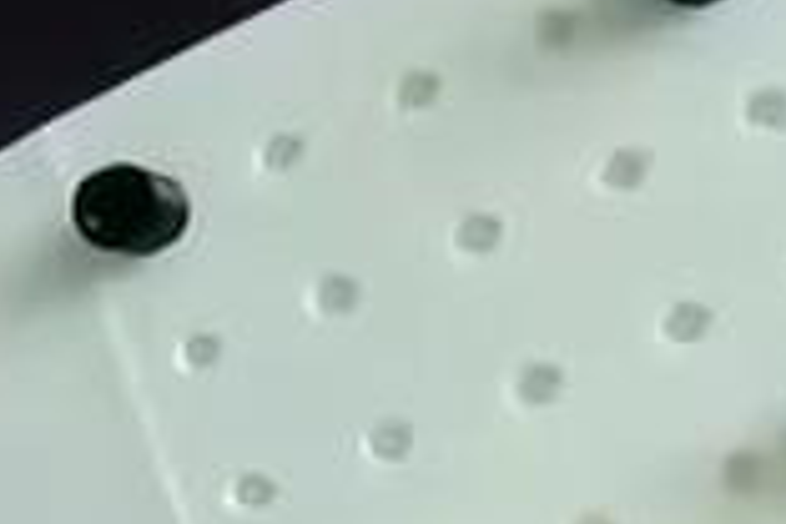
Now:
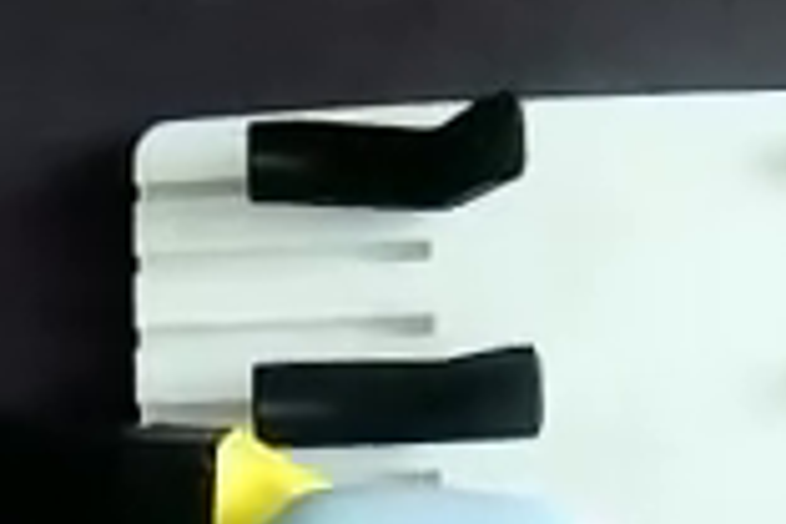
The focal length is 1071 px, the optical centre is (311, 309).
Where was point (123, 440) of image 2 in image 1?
moved
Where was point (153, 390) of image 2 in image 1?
out of view
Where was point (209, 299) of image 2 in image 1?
out of view
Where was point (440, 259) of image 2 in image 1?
out of view
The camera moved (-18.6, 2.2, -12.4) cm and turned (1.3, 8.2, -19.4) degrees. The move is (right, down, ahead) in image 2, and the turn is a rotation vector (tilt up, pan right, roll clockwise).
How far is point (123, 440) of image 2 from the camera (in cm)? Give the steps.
In image 1: it moved, so can't triangulate
Estimated depth: about 14.5 cm
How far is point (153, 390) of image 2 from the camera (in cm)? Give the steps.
In image 1: out of view, so can't triangulate
Estimated depth: about 28.2 cm
